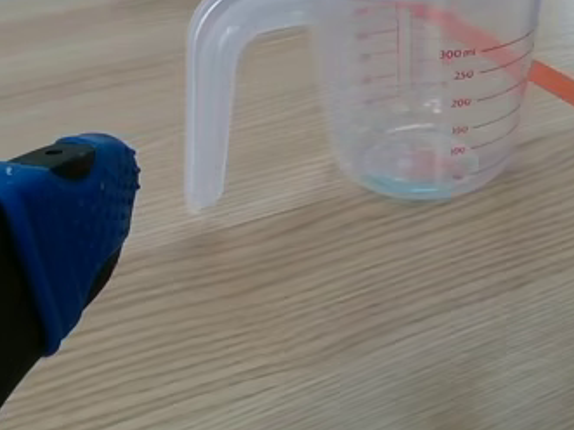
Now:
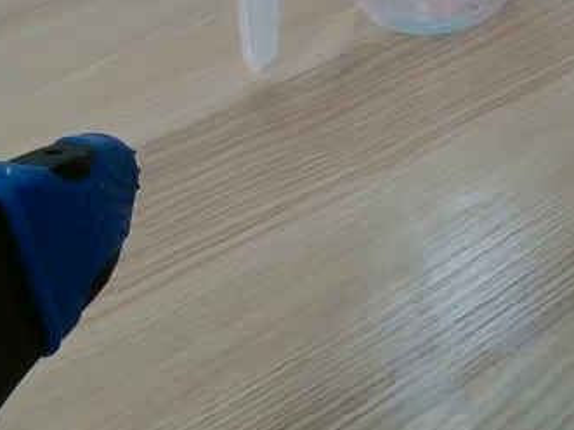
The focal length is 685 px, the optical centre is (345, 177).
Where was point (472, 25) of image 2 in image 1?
[457, 194]
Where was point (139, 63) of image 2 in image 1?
hidden
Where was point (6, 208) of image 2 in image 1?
on the gripper
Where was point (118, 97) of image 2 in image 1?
hidden
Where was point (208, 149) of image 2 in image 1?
[112, 301]
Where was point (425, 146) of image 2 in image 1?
[368, 343]
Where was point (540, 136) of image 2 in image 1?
[512, 354]
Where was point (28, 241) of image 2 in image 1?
on the gripper
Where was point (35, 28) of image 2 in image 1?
out of view
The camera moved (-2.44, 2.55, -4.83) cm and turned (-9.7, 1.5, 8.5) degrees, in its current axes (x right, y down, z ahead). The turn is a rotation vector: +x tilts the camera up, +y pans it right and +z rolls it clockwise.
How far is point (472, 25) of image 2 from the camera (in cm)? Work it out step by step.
Match in image 1: (457, 194)
Lens distortion: small
Without the rotation = (457, 194) rotated by (9.7, -1.5, -8.5) degrees = (433, 62)
Disparity in x = 433 - 472 = -39 px
Pixels from centre = 433 - 345 = 88 px
Depth = (focal length × move right - pixels from centre × move ahead) / disparity = (685 × (-2.44) - 88 × (-4.83)) / (-39) = (-1671.4 - (-425.04)) / (-39) = -1246.36 / (-39) = 32.0 cm
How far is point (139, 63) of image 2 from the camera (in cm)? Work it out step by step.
Match in image 1: hidden, so can't triangulate
Depth ≈ 34.0 cm
